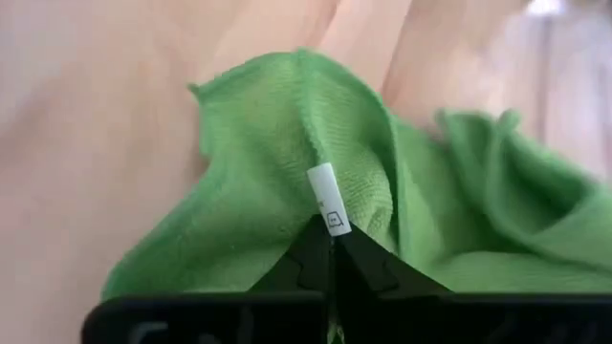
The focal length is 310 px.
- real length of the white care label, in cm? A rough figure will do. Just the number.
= 2
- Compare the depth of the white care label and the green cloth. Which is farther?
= green cloth
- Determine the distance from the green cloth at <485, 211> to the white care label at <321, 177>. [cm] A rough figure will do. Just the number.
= 13
